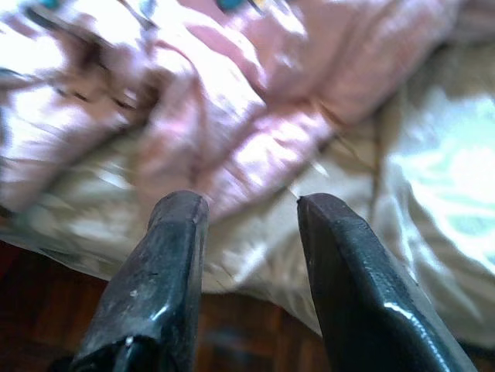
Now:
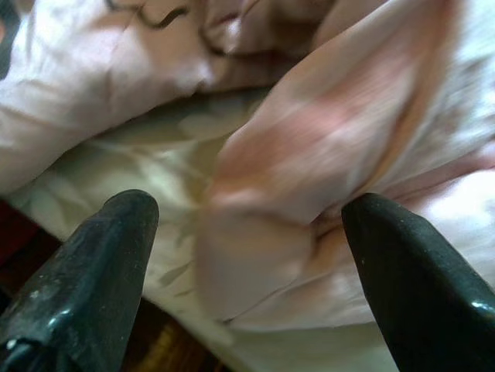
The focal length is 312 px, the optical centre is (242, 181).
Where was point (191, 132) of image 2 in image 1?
[122, 150]
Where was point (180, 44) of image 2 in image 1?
[106, 108]
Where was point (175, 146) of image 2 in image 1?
[115, 159]
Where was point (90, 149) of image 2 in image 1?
[65, 173]
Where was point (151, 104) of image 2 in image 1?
[97, 140]
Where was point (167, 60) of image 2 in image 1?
[101, 117]
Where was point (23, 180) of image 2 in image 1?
[27, 200]
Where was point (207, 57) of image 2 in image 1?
[121, 111]
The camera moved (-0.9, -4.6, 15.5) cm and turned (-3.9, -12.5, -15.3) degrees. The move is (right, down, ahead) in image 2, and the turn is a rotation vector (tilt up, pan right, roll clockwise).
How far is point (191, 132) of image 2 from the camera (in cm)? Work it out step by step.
In image 1: (122, 150)
Lens distortion: small
Corrected for the turn = (122, 150) rotated by (3.9, 12.5, 15.3) degrees = (208, 110)
Shift in y = 110 - 132 = -22 px
Pixels from centre = 110 - 181 = -71 px
Depth = (focal length * move down - pixels from centre * move ahead) / shift = (312 * (-4.6) - (-71) * 15.5) / (-22) = (-1435.2 - (-1100.5)) / (-22) = -334.7 / (-22) = 15.2 cm
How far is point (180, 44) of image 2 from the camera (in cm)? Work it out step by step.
In image 1: (106, 108)
Lens distortion: small
Corrected for the turn = (106, 108) rotated by (3.9, 12.5, 15.3) degrees = (204, 67)
Shift in x = 204 - 180 = 24 px
Pixels from centre = 204 - 242 = -38 px
Depth = (focal length * move right - pixels from centre * move ahead) / shift = (312 * (-0.9) - (-38) * 15.5) / 24 = (-280.8 - (-589)) / 24 = 308.2 / 24 = 12.8 cm
